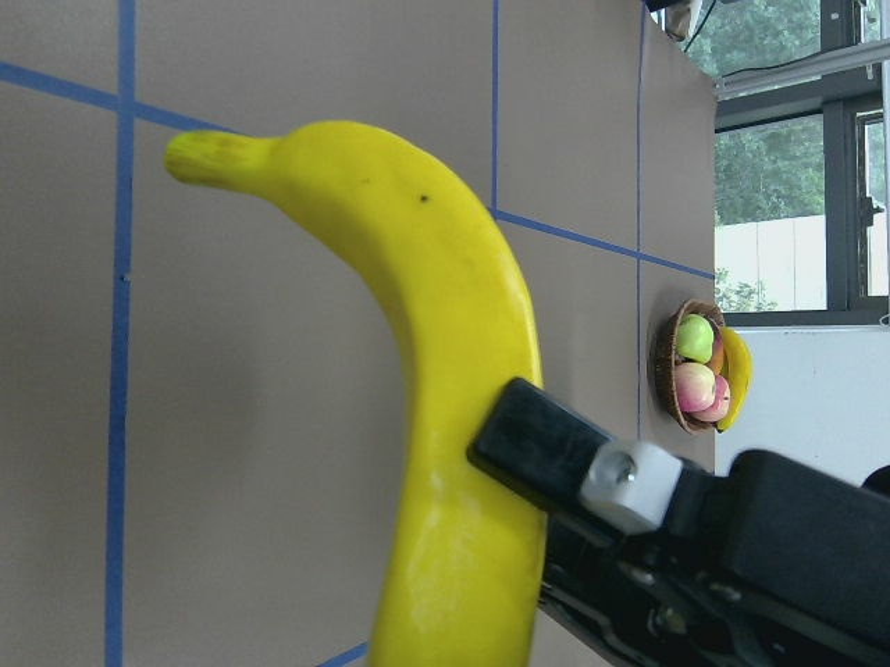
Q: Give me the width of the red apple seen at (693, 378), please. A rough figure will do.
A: Approx. 62 millimeters.
